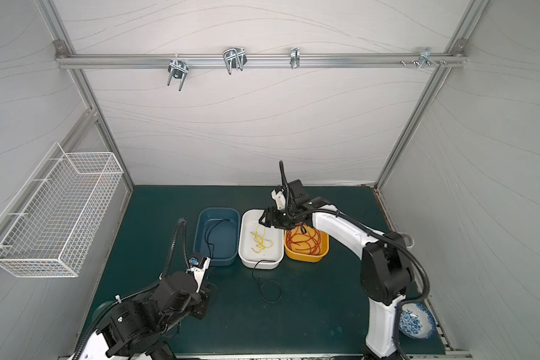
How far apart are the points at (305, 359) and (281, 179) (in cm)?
54.5
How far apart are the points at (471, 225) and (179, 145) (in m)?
1.045
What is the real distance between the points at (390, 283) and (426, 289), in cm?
7.1
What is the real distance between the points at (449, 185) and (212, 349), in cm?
92.4
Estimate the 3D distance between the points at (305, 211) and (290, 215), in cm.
5.9
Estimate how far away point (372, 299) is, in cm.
55.8
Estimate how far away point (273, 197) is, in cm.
90.7
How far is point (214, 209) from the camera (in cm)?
105.8
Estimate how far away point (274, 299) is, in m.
0.885
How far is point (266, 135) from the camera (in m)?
1.053
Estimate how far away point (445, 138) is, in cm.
87.2
